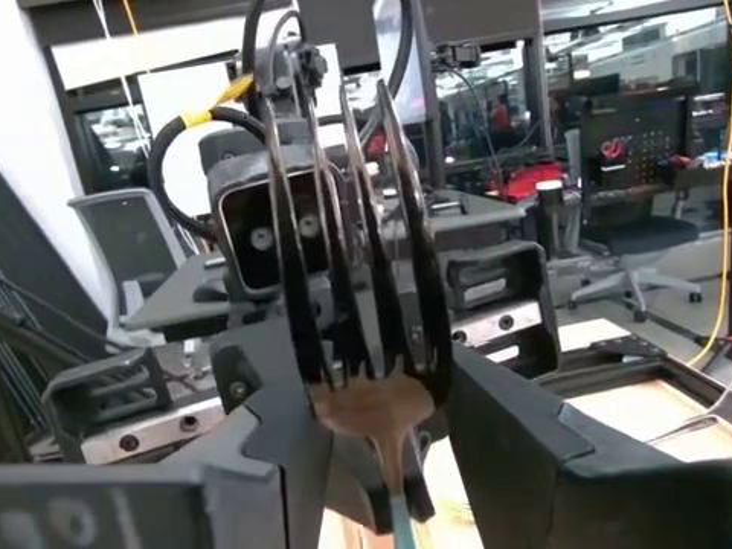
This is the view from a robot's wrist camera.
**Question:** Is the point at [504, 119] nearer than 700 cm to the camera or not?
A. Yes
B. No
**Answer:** A

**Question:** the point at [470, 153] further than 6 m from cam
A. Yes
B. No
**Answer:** B

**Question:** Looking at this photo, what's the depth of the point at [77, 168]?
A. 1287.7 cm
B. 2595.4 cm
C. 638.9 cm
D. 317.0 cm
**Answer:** D

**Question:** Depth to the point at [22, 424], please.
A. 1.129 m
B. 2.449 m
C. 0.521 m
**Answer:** C

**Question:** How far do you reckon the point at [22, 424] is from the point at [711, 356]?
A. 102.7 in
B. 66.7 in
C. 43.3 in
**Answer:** A

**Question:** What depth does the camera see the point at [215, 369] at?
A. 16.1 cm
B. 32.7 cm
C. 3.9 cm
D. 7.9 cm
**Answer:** A

